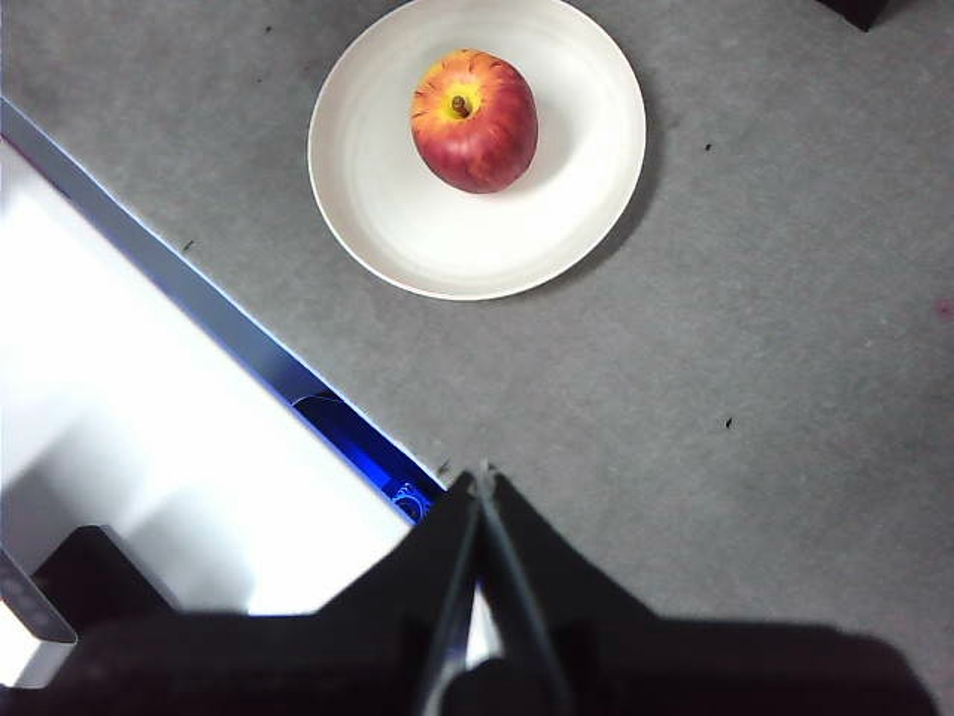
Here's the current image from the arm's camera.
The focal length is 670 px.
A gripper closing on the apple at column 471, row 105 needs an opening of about 6.9 cm.
